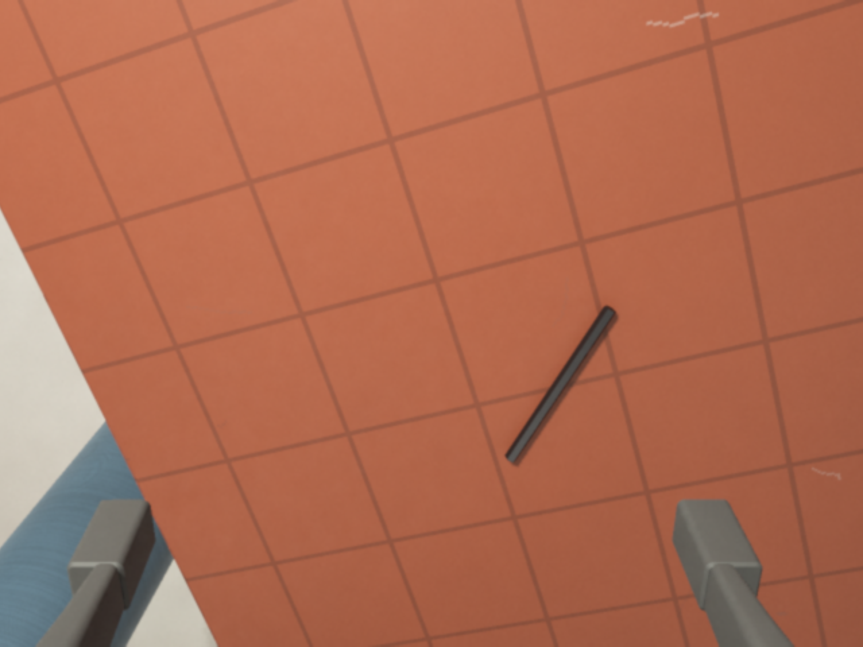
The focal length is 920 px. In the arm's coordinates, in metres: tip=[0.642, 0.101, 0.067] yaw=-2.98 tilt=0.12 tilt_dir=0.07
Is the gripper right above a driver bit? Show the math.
Driver bit: at (560, 382)
Where the gripper would land: (457, 283)
Error right in the picture ≈ 0.030 m
Error up in the picture ≈ -0.027 m
Picture right, in the arm's axes = (cos(yaw), sin(yaw)) = (cos(-2.98), sin(-2.98)) = (-0.987, -0.161)
Picture up, in the arm's axes = (-sin(yaw), cos(yaw)) = (0.161, -0.987)
Move = error right * picture right + error up * picture up = 0.030 * (-0.987, -0.161) + (-0.027) * (0.161, -0.987) = (-0.034, 0.022) m
Target = tip + move = (0.642, 0.101) + (-0.034, 0.022) = (0.608, 0.123) m
Distance to move = sqrt((-0.034)^2 + 0.022^2) = 0.040 m
Lined up (within 0.02 m)? 0.040 >= 0.02, so no
